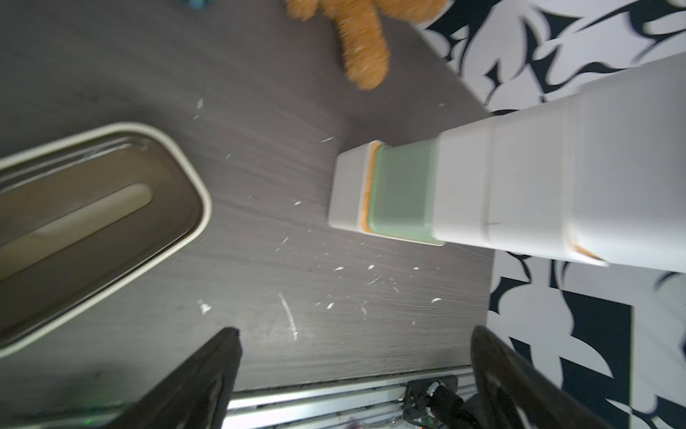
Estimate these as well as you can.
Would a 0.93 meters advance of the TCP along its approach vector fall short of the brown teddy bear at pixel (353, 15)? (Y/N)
N

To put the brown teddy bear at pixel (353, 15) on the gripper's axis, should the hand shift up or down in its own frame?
up

